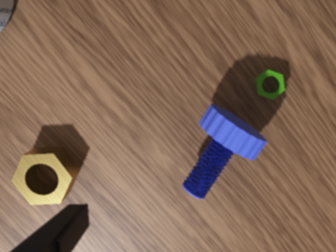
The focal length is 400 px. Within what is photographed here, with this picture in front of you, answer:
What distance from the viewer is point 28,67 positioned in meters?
0.312

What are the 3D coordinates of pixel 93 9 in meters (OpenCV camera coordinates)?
(-0.053, -0.083, 0.299)

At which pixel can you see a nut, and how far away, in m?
(279, 83), 0.288 m

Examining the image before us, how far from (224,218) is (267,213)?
1.36 inches

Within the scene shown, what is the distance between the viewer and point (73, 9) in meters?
0.300

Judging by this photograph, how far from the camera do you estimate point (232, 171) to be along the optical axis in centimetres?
31.4

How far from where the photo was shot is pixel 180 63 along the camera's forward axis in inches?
11.83

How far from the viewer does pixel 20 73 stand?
314 mm

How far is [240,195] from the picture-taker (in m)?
0.317

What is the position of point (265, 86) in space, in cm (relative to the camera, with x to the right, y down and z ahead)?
(7.3, -2.9, 29.8)

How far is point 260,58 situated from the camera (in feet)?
0.963

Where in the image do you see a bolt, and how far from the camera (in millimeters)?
[217, 153], 279 millimeters

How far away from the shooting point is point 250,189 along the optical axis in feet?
1.035
